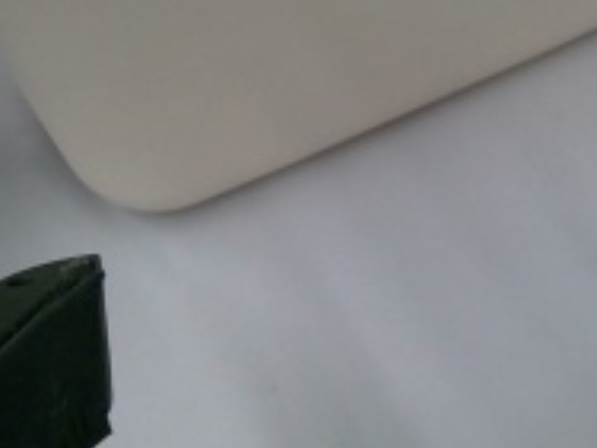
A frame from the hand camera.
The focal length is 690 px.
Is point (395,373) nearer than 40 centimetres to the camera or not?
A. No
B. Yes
B

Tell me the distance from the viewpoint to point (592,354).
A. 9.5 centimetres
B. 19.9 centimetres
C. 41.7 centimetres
B

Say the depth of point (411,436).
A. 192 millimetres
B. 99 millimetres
A

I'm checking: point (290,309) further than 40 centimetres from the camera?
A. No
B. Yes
A

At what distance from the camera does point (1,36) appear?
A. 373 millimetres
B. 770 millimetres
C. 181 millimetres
C

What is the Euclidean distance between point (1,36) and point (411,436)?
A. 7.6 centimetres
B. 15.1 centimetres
B

